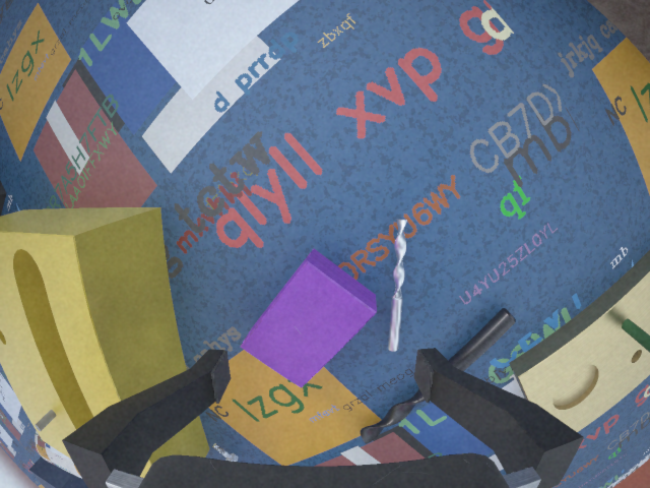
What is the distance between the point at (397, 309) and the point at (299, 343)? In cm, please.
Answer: 4.7
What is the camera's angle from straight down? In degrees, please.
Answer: 17
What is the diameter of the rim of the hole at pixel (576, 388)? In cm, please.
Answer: 3.5
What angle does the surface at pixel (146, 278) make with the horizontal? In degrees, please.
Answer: 90
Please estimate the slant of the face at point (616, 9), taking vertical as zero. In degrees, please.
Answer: 0
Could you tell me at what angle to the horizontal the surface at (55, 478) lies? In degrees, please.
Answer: 89
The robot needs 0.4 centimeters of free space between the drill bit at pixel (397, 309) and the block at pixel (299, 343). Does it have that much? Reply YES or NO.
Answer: YES
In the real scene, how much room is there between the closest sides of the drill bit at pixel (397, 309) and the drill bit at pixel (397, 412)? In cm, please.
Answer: 2.6
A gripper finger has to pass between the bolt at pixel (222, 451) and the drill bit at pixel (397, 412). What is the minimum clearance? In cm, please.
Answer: 9.7
